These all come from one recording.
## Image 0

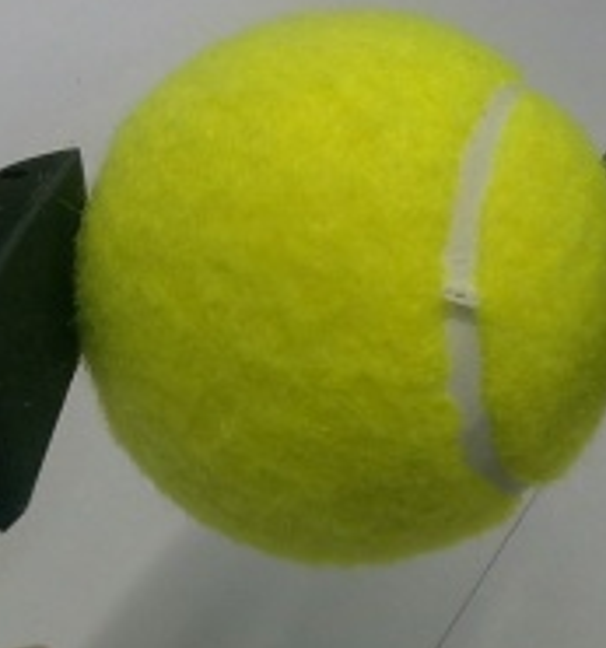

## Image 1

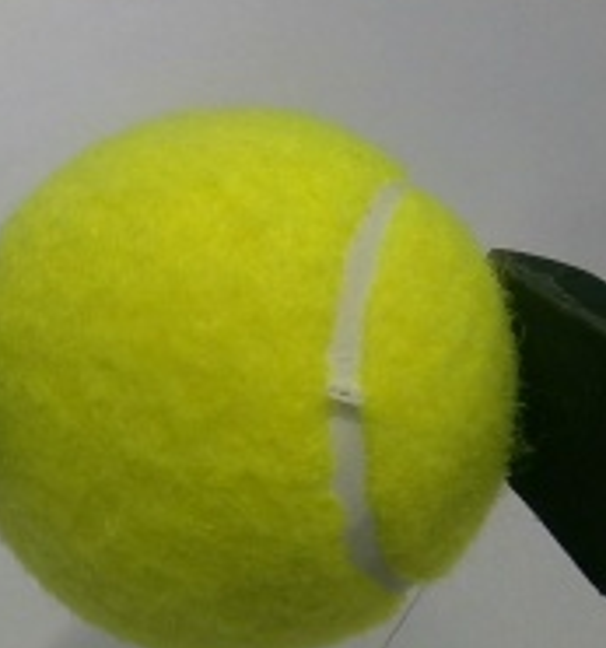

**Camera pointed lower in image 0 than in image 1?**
yes

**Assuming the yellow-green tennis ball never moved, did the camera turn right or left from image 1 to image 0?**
left

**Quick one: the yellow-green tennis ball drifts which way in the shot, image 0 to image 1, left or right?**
left

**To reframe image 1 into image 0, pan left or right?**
left

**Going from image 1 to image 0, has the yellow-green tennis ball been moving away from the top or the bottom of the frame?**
the bottom

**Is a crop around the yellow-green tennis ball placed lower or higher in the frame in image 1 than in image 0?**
lower

